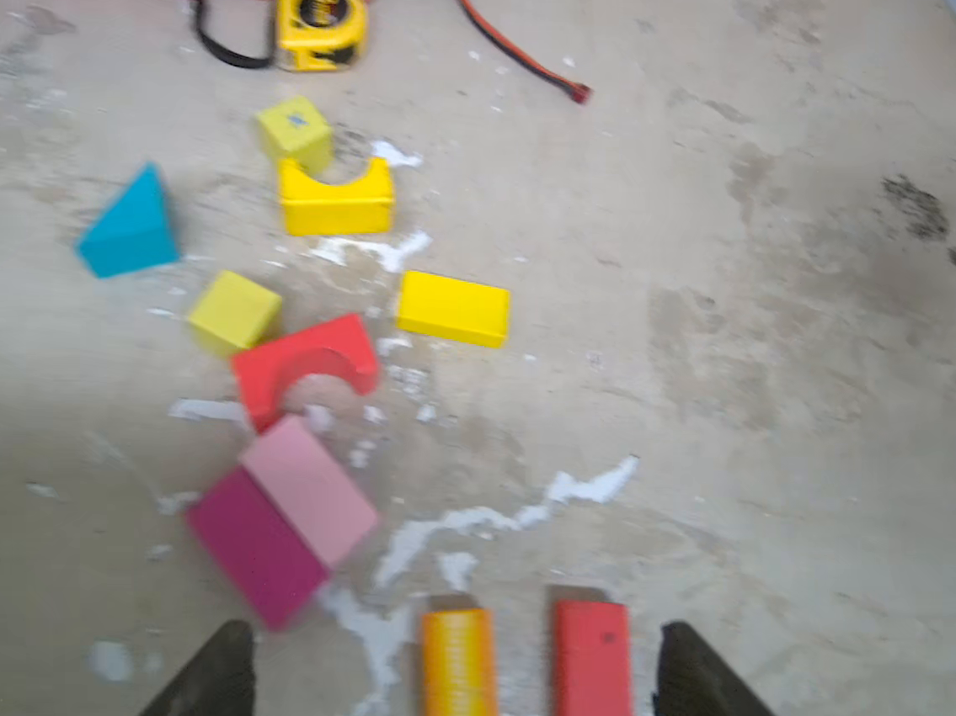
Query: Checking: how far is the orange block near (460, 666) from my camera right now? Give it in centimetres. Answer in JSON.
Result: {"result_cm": 23}
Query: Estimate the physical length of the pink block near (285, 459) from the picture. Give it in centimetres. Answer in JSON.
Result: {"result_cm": 6}
